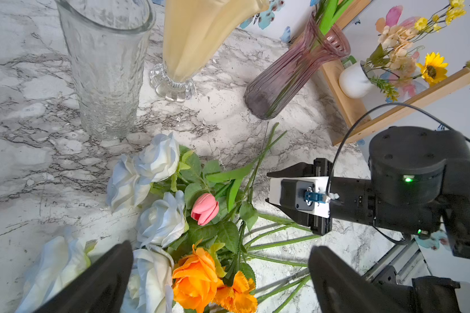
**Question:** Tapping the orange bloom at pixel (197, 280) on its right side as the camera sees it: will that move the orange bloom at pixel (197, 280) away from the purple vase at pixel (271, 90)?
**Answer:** yes

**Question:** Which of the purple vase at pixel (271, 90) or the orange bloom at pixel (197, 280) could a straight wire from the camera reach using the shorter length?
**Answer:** the orange bloom

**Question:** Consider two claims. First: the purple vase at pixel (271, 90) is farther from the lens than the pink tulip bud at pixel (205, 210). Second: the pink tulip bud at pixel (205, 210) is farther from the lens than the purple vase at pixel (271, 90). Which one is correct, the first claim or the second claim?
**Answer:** the first claim

